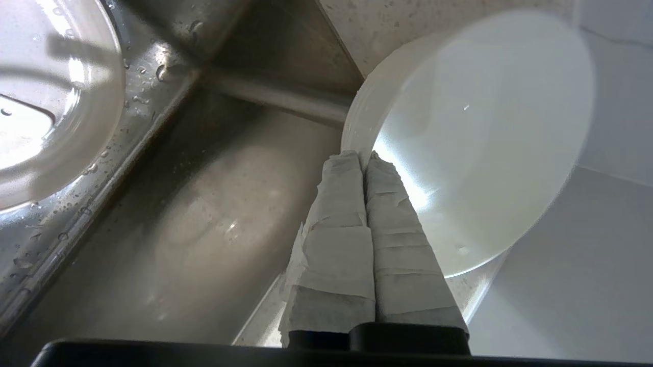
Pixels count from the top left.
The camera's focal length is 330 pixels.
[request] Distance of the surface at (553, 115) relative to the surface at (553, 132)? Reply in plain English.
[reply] In the real scene, the surface at (553, 132) and the surface at (553, 115) are separated by 1 cm, point to point.
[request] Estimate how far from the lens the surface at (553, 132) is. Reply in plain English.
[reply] From the lens, the surface at (553, 132) is about 18 cm away.
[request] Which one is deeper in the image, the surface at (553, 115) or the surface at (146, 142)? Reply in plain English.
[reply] As for the surface at (146, 142) and the surface at (553, 115), the farther away is the surface at (146, 142).
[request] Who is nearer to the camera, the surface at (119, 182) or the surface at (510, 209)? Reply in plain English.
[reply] In the comparison between the surface at (119, 182) and the surface at (510, 209), the closer to the camera is the surface at (510, 209).
